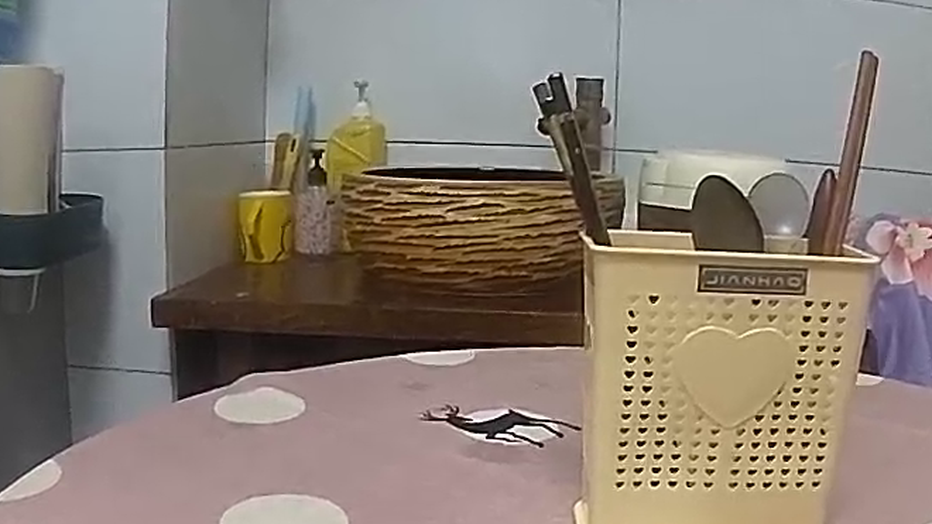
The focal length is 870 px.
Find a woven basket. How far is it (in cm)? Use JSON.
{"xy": [427, 225], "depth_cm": 102.3}
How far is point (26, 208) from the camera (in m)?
0.85
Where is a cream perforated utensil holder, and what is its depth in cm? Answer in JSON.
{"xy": [725, 365], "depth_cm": 39.6}
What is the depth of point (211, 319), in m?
1.02
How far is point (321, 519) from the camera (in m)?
0.45
